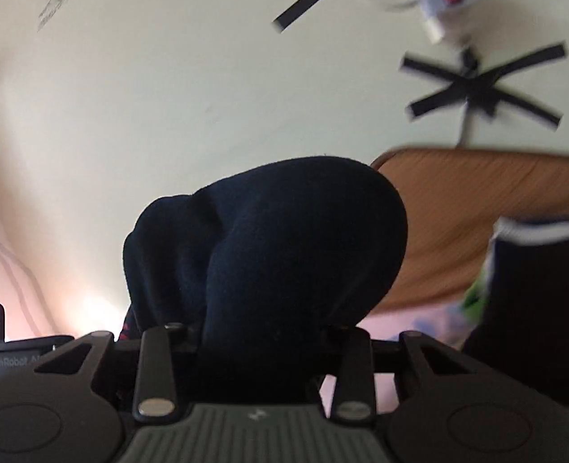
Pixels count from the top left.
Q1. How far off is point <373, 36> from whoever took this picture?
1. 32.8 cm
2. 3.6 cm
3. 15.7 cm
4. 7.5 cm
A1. 1.

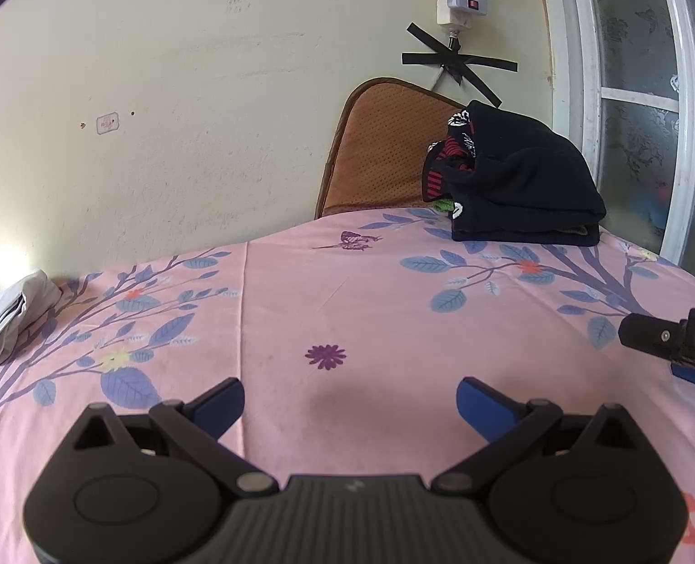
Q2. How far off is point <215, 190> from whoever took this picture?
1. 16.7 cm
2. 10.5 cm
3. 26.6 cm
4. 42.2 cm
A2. 4.

